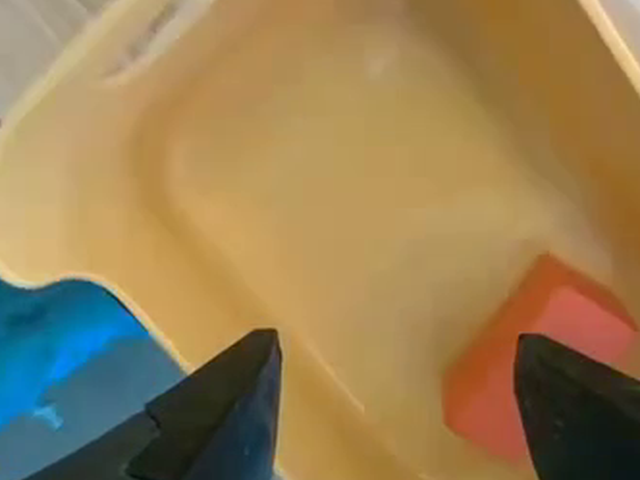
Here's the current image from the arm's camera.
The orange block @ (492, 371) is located 9.4 centimeters from the end effector's fingertips.
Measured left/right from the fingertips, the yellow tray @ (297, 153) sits 2.6 centimeters left.
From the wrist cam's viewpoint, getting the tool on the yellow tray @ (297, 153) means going up.
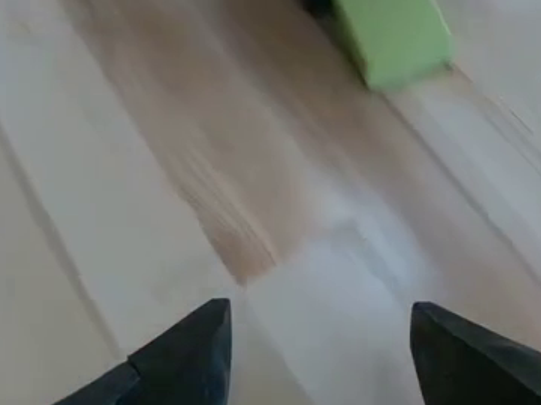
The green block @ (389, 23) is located 11.6 centimeters from the end effector's fingertips.
